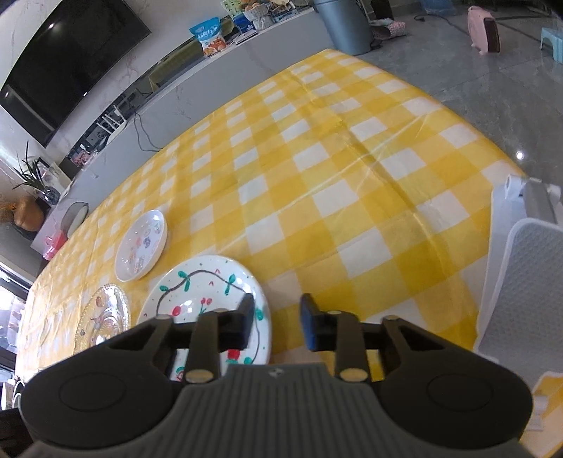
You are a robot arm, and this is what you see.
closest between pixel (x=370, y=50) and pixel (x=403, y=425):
pixel (x=403, y=425)
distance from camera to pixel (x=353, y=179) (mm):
199
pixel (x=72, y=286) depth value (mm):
367
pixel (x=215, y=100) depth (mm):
1376
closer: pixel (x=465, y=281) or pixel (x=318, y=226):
pixel (x=465, y=281)
